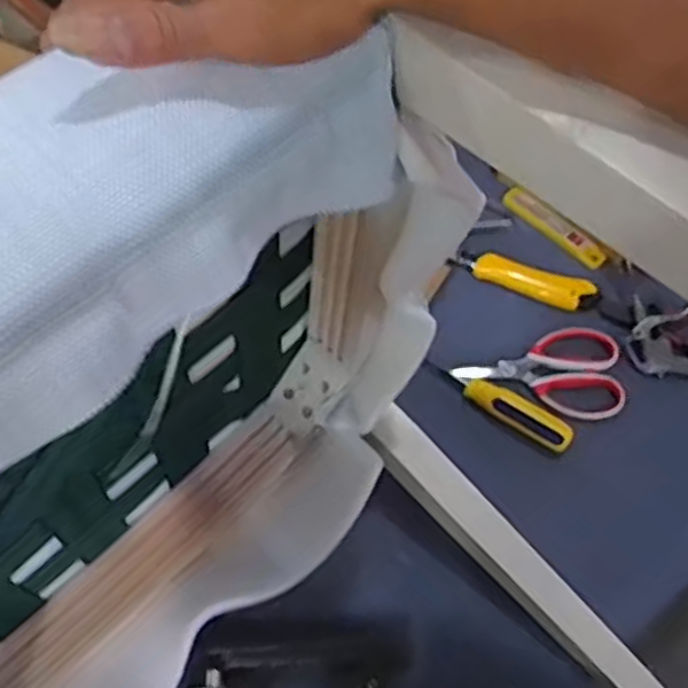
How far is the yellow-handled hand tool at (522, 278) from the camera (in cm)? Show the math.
Edge pixels: (448, 259), (596, 301)
Physical size across the line of sight ≈ 16.5 cm
Apparent size = sqrt((596 - 448)^2 + (301 - 259)^2) = 154 px
Focal length ≈ 800 px
Distance = focal length * physical size / apparent size = 800 * 16.5 / 154 = 85.7 cm
